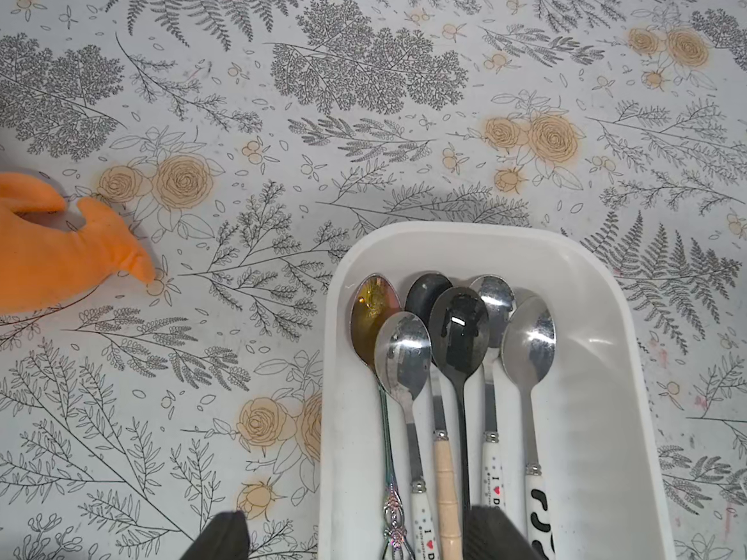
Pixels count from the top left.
The storage box at (595, 428) is on the left or the right of the end effector?
A) right B) left
A
How far does the arm still need to advance before the fingertips are even with the storage box at (595, 428)?
A) 1.7 in B) 2.9 in C) 1.0 in D) 5.0 in
D
